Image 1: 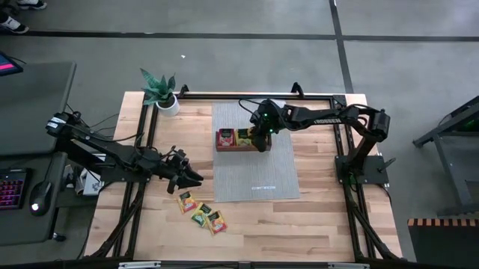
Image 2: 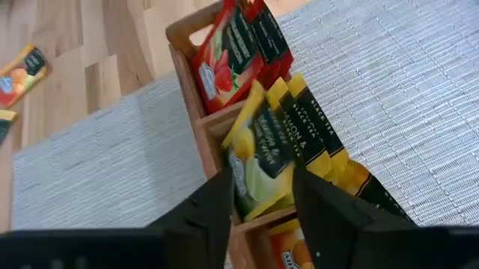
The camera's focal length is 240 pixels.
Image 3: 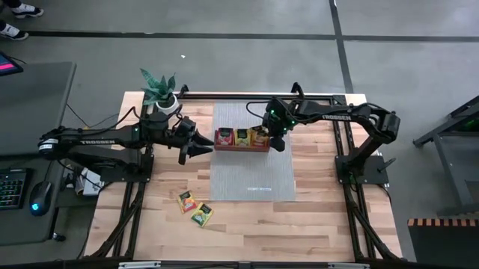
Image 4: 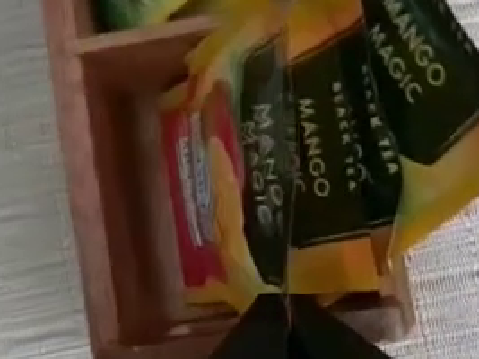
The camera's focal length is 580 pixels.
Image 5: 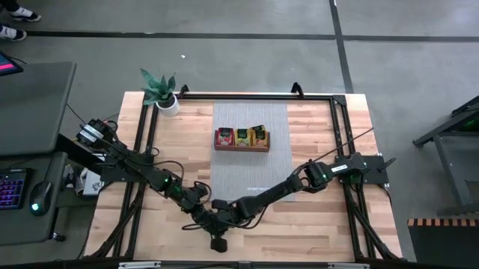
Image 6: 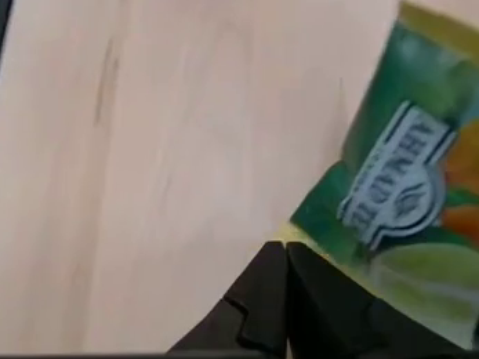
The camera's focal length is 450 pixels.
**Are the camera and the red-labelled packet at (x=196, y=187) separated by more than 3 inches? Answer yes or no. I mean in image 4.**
yes

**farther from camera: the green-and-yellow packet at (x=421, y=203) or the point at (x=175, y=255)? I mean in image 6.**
point at (x=175, y=255)

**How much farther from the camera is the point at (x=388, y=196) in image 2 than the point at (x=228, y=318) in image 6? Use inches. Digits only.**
1.5

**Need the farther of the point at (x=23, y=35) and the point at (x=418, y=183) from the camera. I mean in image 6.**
point at (x=23, y=35)

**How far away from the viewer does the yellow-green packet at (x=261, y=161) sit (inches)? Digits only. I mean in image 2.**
5.7

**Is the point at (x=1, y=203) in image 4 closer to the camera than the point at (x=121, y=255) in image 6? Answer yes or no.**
no

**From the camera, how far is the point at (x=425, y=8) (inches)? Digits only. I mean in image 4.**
4.4

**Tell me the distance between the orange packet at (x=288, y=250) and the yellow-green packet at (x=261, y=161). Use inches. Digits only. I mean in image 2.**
2.0

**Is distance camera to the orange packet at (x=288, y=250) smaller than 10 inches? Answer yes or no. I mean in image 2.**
yes

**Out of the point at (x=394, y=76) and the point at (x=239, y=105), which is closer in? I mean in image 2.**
point at (x=239, y=105)

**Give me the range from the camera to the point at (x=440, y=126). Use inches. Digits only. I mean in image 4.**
4.3

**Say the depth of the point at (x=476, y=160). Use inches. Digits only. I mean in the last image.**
3.2

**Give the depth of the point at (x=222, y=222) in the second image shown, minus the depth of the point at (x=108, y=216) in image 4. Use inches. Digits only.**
-2.7

